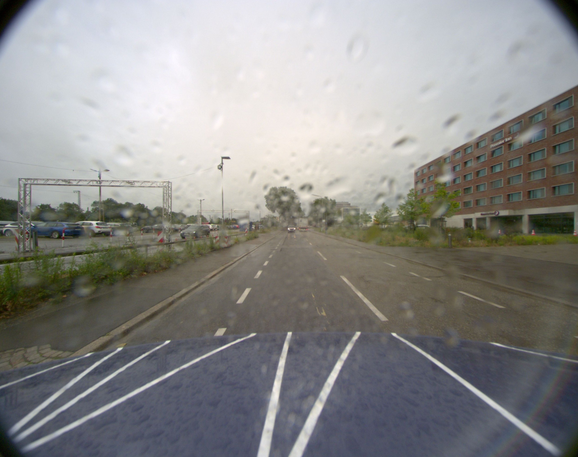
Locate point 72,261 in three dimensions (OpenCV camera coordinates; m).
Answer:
(-4.93, 0.70, 4.59)

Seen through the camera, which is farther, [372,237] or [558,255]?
[372,237]

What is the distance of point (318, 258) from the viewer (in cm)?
930

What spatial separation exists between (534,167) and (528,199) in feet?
16.4

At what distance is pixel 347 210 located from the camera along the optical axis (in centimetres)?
6580

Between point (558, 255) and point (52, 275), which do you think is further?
point (558, 255)

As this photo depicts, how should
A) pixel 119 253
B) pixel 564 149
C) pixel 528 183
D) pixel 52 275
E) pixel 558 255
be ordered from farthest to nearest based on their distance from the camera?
pixel 528 183
pixel 564 149
pixel 558 255
pixel 119 253
pixel 52 275

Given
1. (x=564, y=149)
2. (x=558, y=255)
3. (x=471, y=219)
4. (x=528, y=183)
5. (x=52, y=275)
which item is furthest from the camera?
(x=471, y=219)

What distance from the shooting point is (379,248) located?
13.7m

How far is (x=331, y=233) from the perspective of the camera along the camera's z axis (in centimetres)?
3261

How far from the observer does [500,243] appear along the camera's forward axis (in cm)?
1367

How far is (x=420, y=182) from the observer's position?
6390 cm

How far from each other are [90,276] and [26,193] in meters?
9.94

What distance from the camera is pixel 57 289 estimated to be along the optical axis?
4.29 metres

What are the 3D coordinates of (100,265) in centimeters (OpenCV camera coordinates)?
(-474, 87, 506)

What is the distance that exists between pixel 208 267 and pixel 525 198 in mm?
50026

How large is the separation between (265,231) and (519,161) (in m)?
47.5

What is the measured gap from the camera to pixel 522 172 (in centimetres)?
3413

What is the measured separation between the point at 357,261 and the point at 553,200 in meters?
42.3

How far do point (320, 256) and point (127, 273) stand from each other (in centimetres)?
735

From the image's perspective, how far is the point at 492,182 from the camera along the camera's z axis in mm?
39804

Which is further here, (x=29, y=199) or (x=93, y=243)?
(x=93, y=243)

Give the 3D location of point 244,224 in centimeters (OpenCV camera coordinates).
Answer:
(-1000, -132, 4401)
